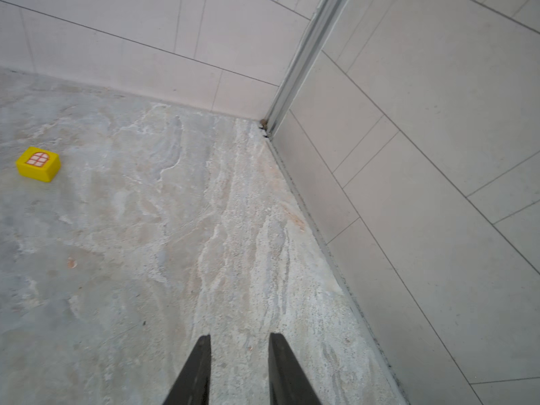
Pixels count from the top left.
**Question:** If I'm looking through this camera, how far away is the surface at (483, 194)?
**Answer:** I'd say 11.8in.

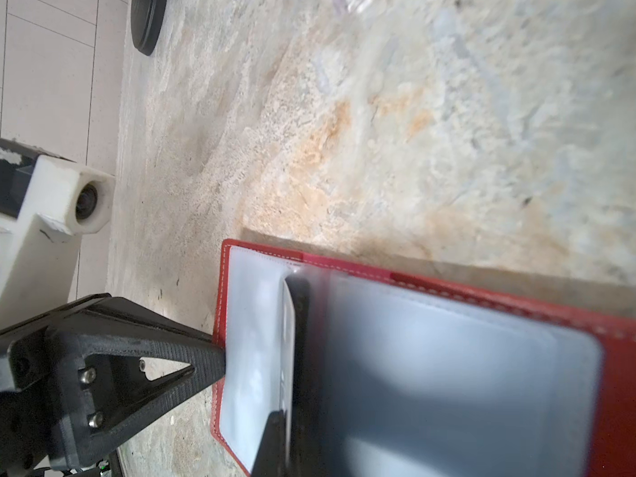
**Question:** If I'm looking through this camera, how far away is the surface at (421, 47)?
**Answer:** I'd say 3.8in.

